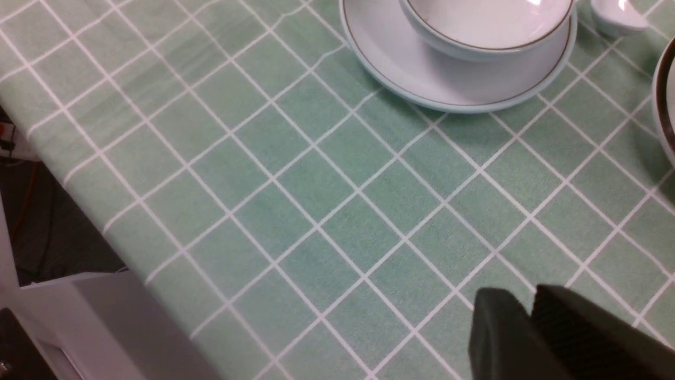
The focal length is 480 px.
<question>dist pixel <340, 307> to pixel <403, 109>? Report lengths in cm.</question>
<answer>Roughly 15.5 cm.</answer>
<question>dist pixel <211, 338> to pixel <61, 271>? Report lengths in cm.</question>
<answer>Roughly 93.1 cm.</answer>
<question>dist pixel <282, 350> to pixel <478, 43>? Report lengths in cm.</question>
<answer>Roughly 25.7 cm.</answer>
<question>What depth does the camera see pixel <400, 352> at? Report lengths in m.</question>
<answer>0.311 m or so.</answer>
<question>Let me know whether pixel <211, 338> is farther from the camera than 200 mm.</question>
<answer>yes</answer>
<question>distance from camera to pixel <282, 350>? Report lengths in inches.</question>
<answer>Around 12.2 in.</answer>
